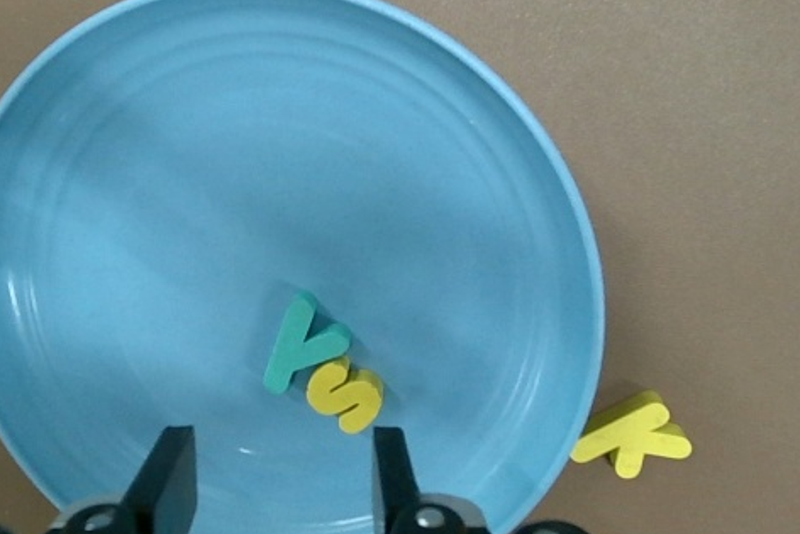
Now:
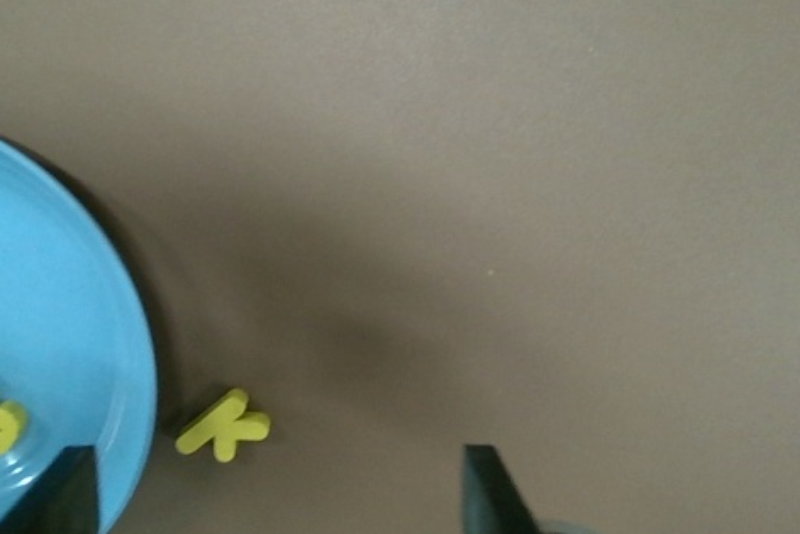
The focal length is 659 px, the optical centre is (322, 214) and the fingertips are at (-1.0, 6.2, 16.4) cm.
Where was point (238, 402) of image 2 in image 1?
[662, 410]
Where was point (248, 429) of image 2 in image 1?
[666, 444]
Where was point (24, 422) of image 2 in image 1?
[382, 399]
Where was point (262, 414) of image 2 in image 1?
[680, 428]
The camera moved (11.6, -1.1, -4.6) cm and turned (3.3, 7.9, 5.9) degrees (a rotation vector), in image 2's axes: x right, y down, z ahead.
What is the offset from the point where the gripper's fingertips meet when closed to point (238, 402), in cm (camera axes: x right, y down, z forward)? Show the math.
Match in image 1: (662, 410)
Lens distortion: small
Corrected for the turn = (662, 410) rotated by (-3.3, -7.9, -5.9) degrees = (578, 409)
Parallax in x = 578 - 238 = 340 px
Pixels from centre = 578 - 322 = 256 px
Depth = (focal length * move right - pixels from centre * move ahead) / parallax = (659 * 11.6 - 256 * (-4.6)) / 340 = (7644.4 - (-1177.6)) / 340 = 8822 / 340 = 25.9 cm
Right of the camera = (x - centre x) * depth / focal length = (238 - 322) * 25.9 / 659 = -3.3 cm
Down from the camera = (y - centre y) * depth / focal length = (402 - 214) * 25.9 / 659 = 7.4 cm
Offset = (right, down, depth) - fingertips = (-3.3, 7.4, 25.9) - (-1.0, 6.2, 16.4) = (-2.3, 1.2, 9.5) cm
If I closed now, would that point be between the fingertips? no
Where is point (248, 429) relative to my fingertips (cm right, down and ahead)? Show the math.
Match in image 1: (666, 444)
Lens distortion: small
Corrected for the turn = (666, 444) rotated by (-3.3, -7.9, -5.9) degrees = (585, 441)
Parallax in x = 585 - 248 = 337 px
Pixels from centre = 585 - 322 = 263 px
Depth = (focal length * move right - pixels from centre * move ahead) / parallax = (659 * 11.6 - 263 * (-4.6)) / 337 = (7644.4 - (-1209.8)) / 337 = 8854.2 / 337 = 26.3 cm
Right of the camera = (x - centre x) * depth / focal length = (248 - 322) * 26.3 / 659 = -3.0 cm
Down from the camera = (y - centre y) * depth / focal length = (429 - 214) * 26.3 / 659 = 8.6 cm
Offset = (right, down, depth) - fingertips = (-3.0, 8.6, 26.3) - (-1.0, 6.2, 16.4) = (-2.0, 2.4, 9.9) cm
If I closed now, would that point be between the fingertips? no
